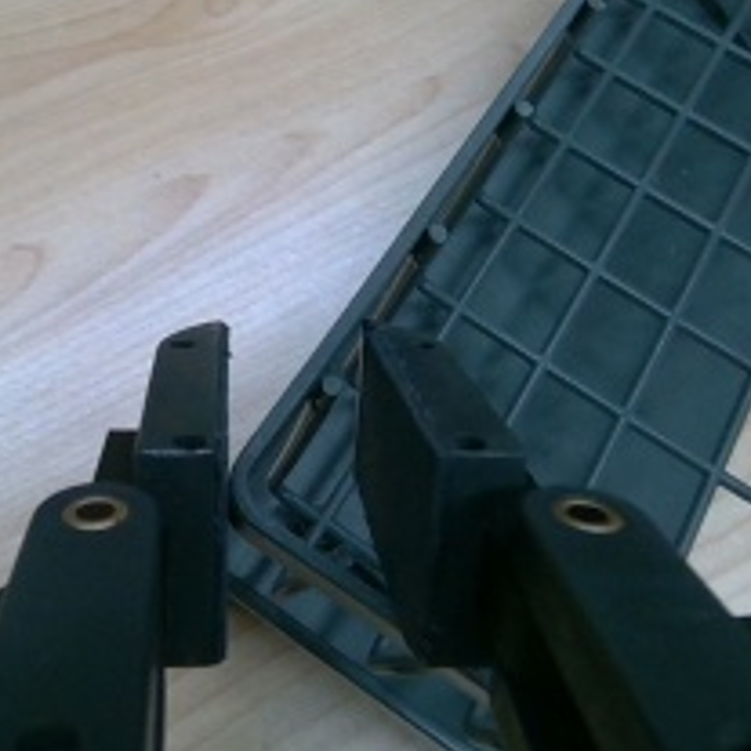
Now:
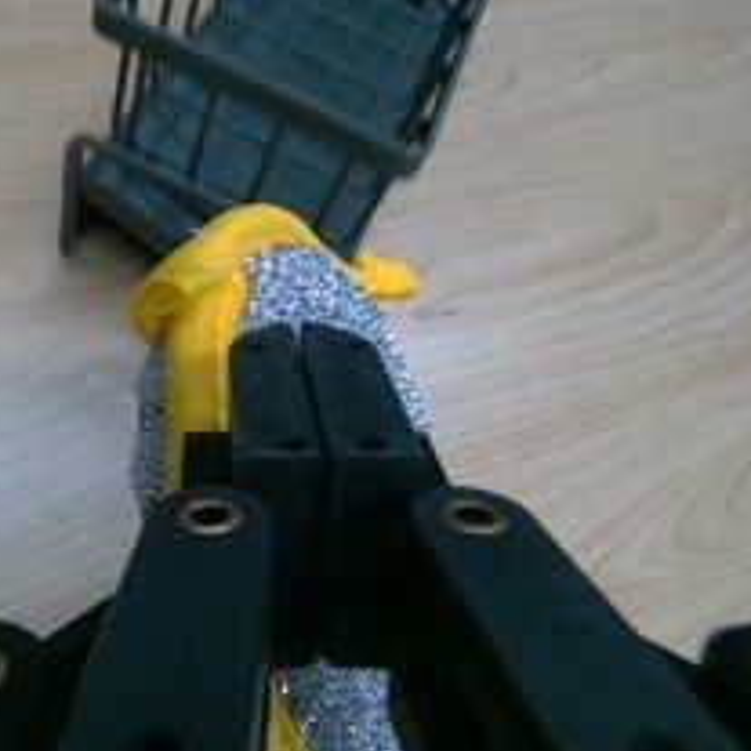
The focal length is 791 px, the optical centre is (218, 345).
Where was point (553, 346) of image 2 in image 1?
hidden
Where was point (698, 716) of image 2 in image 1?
on the gripper
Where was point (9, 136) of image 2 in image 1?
out of view
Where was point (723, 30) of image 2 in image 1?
out of view
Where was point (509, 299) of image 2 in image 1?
hidden
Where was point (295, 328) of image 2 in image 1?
moved
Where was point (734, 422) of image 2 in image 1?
out of view
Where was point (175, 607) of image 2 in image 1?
on the gripper
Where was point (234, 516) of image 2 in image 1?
on the gripper
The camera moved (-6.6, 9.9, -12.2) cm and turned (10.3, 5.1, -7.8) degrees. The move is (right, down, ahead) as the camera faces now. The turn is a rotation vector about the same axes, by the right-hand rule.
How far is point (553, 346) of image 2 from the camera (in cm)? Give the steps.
Same point in image 1: hidden, so can't triangulate
Estimated depth ≈ 30.6 cm
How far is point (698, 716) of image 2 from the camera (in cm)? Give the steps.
Same point in image 1: it moves with the camera, so can't triangulate
Estimated depth ≈ 5.0 cm
